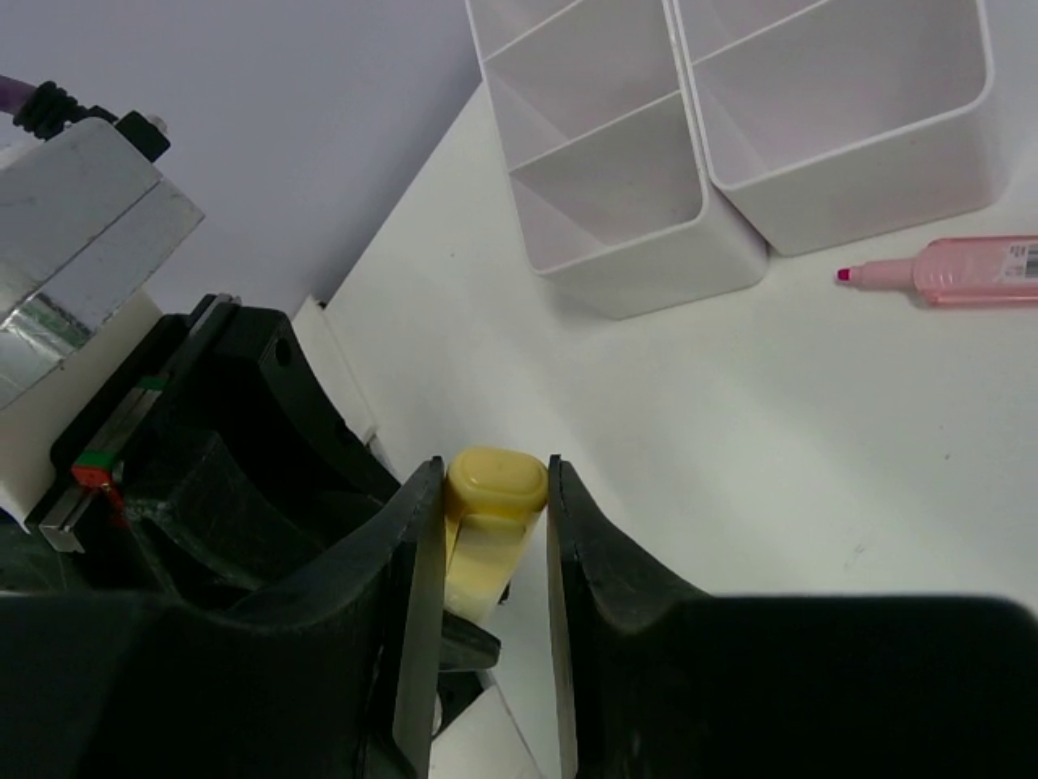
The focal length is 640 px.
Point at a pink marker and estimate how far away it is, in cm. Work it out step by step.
Location: (960, 271)
Edges: (937, 241), (937, 304)
Size in the image = 304 − 241 = 63 px
Real size ≈ 2.5 cm
Distance = focal length × real size / size in the image = 640 × 2.5 / 63 = 25.4 cm
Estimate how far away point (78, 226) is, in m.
0.10
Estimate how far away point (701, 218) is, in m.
0.26
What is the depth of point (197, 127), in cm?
45.2
